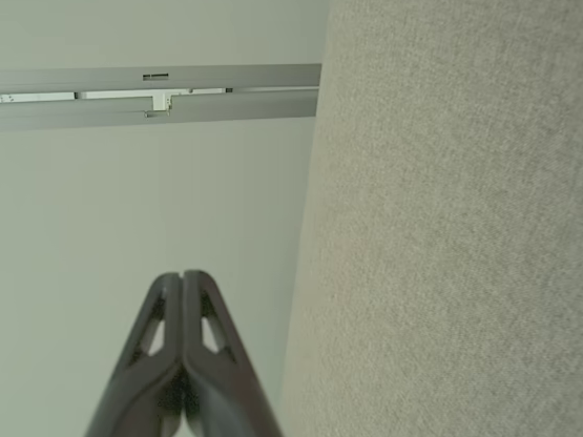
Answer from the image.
Roughly how far is the spot at [375, 190] from the spot at [565, 406] in the actual scene?

15.2 cm.

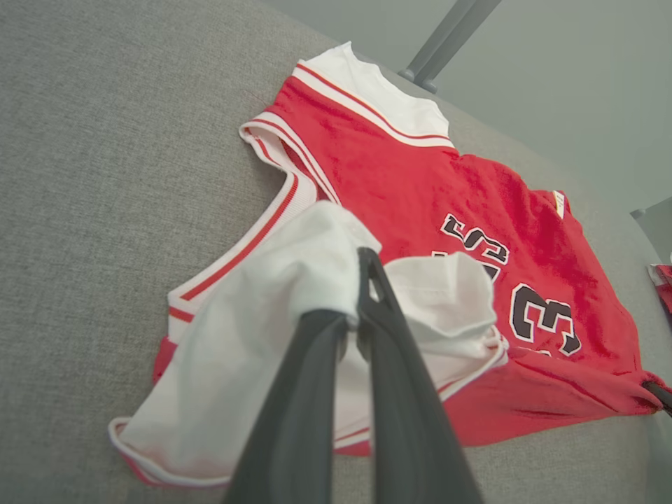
Roughly how far is the spot at [563, 432] from the spot at [353, 143] in the actual scene?

26.0 cm.

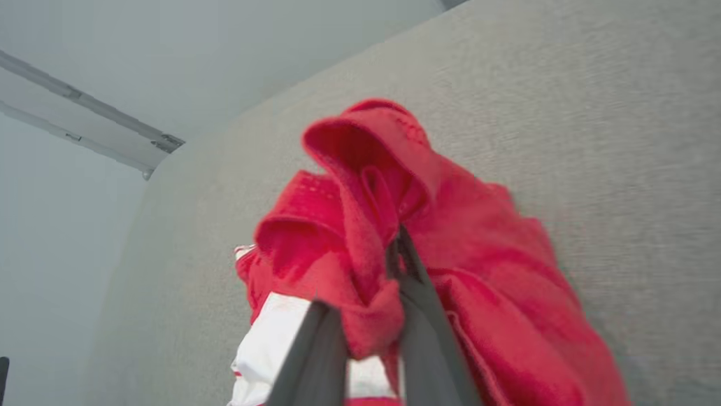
Roughly how far is the spot at [475, 137] from the spot at [271, 150] in the actual scene?

24.8 cm.

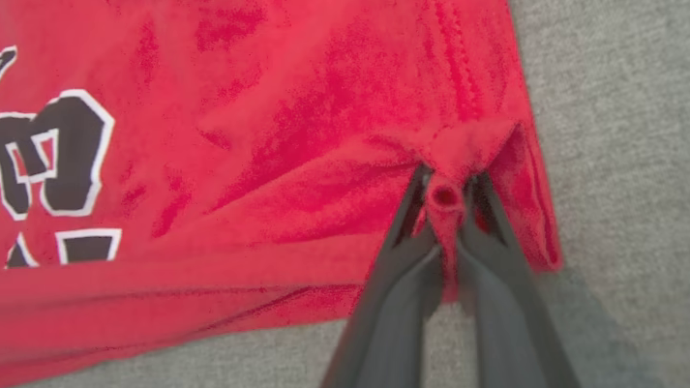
Roughly how far is the spot at [184, 358] from the spot at [566, 56] in the actual scene?

13.2 cm.

